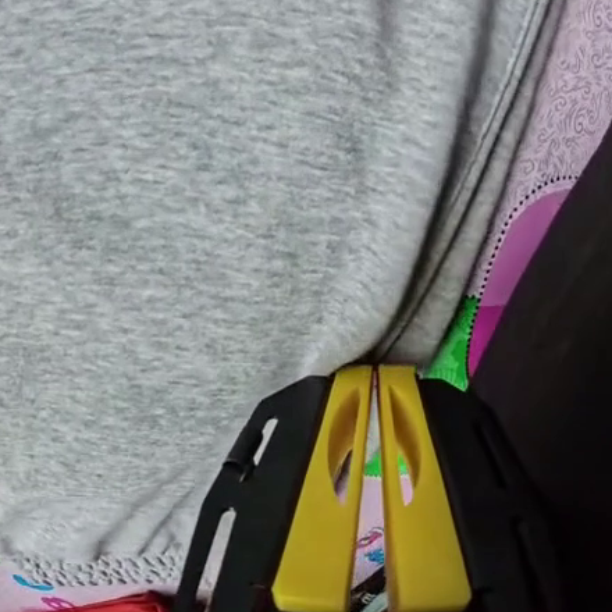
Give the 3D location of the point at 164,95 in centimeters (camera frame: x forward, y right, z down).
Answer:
(10.7, -4.3, -6.4)

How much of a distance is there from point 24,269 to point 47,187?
3.1 cm

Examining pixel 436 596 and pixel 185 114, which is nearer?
pixel 436 596

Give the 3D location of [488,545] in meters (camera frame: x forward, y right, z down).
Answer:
(0.059, 0.034, 0.045)

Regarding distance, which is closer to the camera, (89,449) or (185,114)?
(185,114)

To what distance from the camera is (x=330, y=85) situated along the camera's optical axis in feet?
0.366

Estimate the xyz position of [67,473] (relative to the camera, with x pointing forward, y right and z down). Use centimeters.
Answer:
(16.2, -12.0, 7.6)

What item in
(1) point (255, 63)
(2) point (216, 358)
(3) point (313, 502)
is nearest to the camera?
(3) point (313, 502)

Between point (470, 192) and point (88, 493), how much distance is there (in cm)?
22.2

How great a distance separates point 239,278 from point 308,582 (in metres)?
0.097

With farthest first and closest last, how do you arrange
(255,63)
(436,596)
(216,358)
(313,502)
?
(216,358), (255,63), (313,502), (436,596)

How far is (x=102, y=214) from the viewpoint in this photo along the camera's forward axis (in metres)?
0.119

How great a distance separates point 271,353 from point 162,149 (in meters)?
0.080

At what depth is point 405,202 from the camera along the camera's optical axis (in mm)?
123

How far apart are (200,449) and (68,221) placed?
4.32 inches

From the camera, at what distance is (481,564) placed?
56 millimetres

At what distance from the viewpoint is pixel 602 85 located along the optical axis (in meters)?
0.121

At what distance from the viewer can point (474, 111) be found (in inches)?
4.78

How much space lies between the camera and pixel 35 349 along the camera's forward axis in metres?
0.135

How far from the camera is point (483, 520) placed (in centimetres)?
6.5

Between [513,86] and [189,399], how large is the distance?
172 millimetres

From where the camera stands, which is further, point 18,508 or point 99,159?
point 18,508

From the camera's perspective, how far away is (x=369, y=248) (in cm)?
12.9
